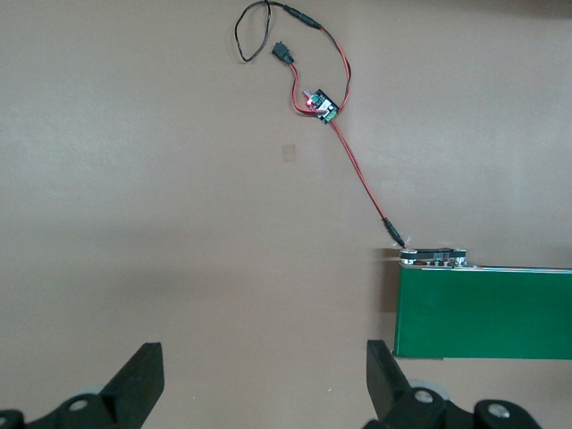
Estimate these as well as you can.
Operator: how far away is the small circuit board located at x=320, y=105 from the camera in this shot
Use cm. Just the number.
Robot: 57.3
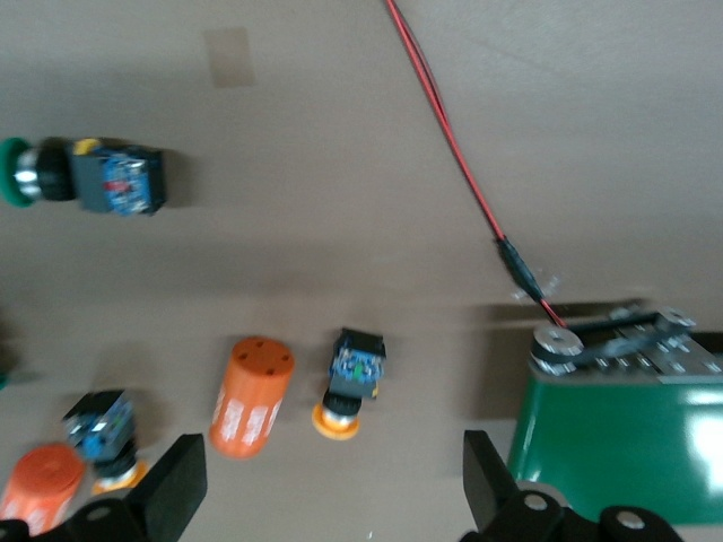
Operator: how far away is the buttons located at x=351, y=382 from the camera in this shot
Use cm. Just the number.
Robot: 31.6
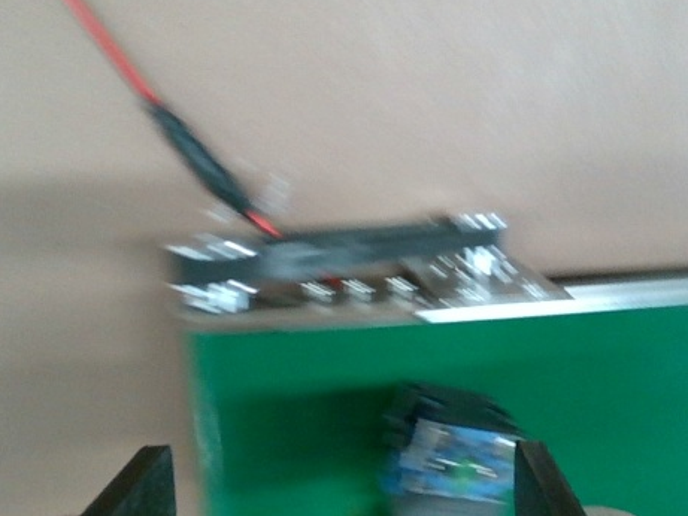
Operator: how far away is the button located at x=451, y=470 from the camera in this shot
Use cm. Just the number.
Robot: 19.6
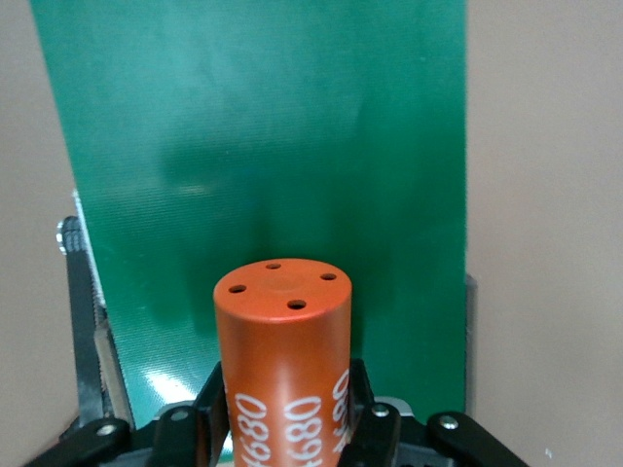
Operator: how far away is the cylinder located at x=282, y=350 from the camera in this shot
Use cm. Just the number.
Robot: 10.9
